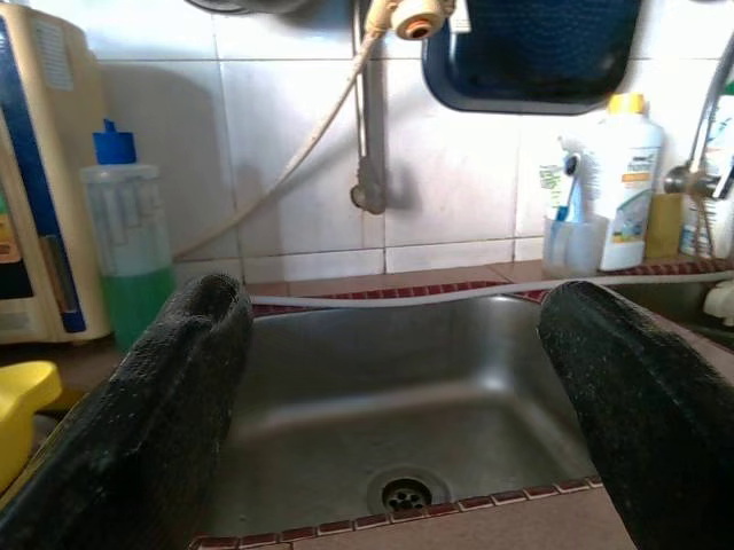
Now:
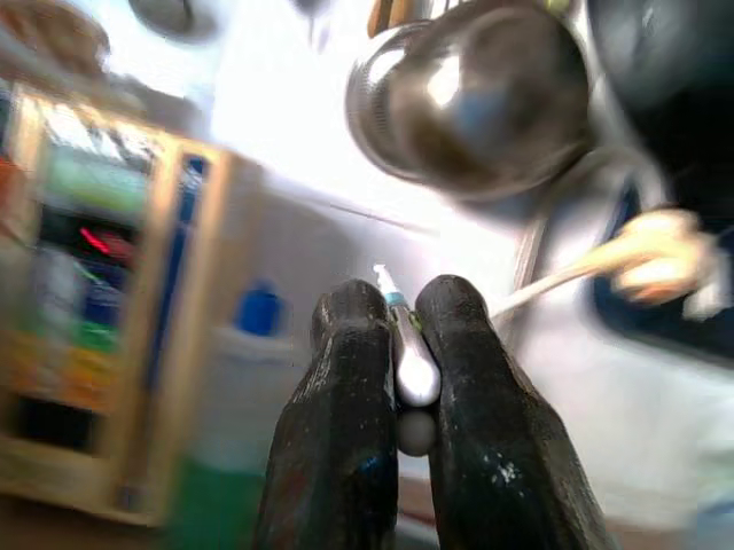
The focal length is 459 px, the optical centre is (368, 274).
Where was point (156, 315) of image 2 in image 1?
[23, 170]
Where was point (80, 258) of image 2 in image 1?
out of view
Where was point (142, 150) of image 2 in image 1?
out of view
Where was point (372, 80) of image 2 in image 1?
out of view
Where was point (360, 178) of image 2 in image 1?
[187, 24]
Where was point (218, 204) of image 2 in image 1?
[28, 57]
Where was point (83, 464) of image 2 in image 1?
[24, 306]
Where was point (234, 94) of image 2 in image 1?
out of view
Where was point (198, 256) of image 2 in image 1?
[34, 108]
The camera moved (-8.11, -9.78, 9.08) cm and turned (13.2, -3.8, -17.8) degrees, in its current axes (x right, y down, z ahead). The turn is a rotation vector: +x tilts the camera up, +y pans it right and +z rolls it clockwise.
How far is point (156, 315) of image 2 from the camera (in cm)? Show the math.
Same point in image 1: (23, 170)
Lens distortion: small
Without the rotation = (23, 170) rotated by (-13.2, 3.8, 17.8) degrees = (110, 191)
Disparity in y = 191 - 315 = -124 px
Pixels from centre = 191 - 274 = -83 px
Depth = (focal length · move down - pixels from centre · move ahead) / disparity = (459 · (-9.78) - (-83) · 9.08) / (-124) = (-4489.02 - (-753.64)) / (-124) = -3735.38 / (-124) = 30.1 cm
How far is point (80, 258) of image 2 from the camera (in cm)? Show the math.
Same point in image 1: out of view, so can't triangulate
Depth ≈ 28.8 cm
